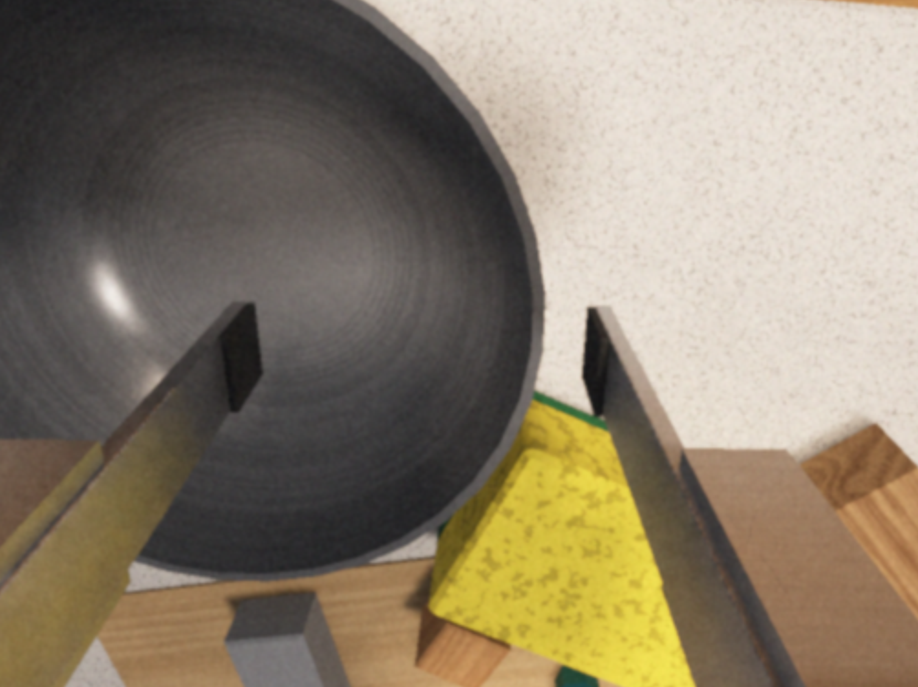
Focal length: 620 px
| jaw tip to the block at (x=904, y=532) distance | 176 millimeters |
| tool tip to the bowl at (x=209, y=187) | 97 millimeters |
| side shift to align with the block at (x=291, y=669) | left by 57 millimeters |
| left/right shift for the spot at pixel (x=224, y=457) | left by 70 millimeters |
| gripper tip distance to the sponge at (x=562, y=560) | 103 millimeters |
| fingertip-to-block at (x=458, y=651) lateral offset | right by 7 millimeters |
